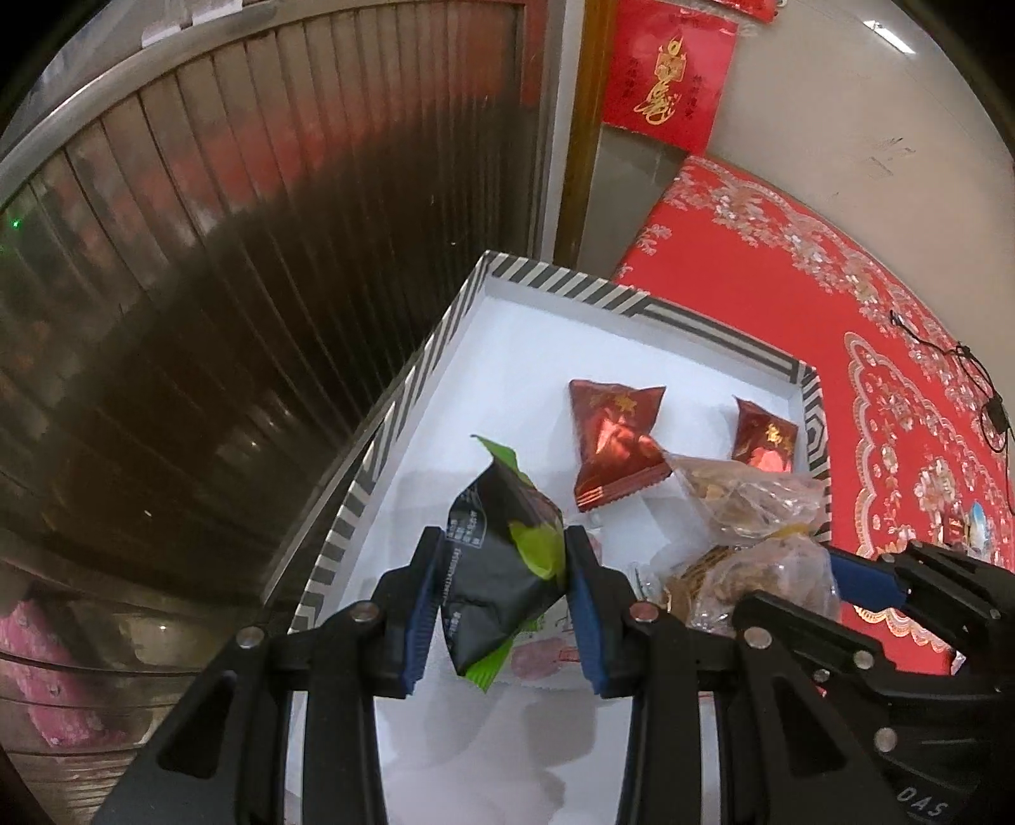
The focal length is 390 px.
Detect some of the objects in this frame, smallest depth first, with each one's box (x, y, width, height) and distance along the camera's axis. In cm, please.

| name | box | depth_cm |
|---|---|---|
| clear plastic snack packet | [689, 535, 152, 102] | 9.3 |
| clear plastic snack packet | [666, 453, 159, 91] | 11.2 |
| red candy wrapper | [569, 380, 103, 132] | 15.8 |
| red candy wrapper | [731, 398, 67, 74] | 16.6 |
| white box with striped rim | [292, 253, 538, 572] | 21.2 |

